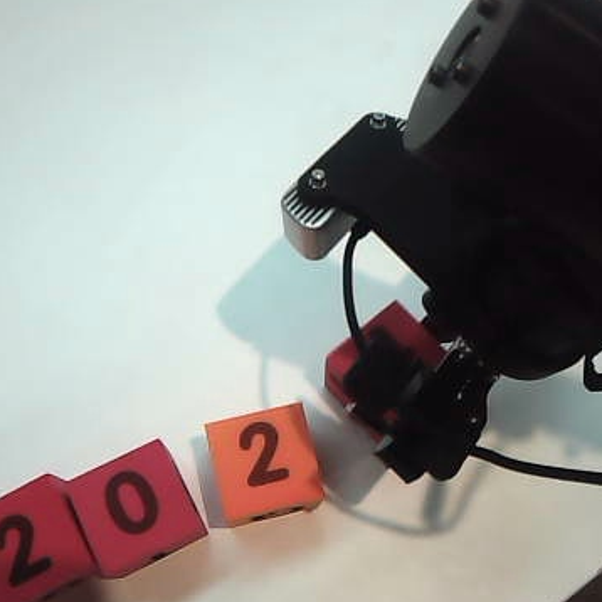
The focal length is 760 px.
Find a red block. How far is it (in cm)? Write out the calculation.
Location: (133, 505)
Edges: (85, 534), (183, 486)
Apparent span = sqrt((183 - 85)^2 + (534 - 486)^2) = 109 px
Actual span ≈ 5.2 cm
Depth = focal length * actual span / apparent span = 760 * 5.2 / 109 = 36.3 cm
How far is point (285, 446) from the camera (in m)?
0.385
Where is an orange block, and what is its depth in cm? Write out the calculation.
Location: (264, 459)
Edges: (254, 414), (276, 514)
Apparent span = sqrt((276 - 254)^2 + (514 - 414)^2) = 102 px
Actual span ≈ 5.1 cm
Depth = focal length * actual span / apparent span = 760 * 5.1 / 102 = 38.0 cm
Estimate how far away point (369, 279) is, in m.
0.465
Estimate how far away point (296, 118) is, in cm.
49.4
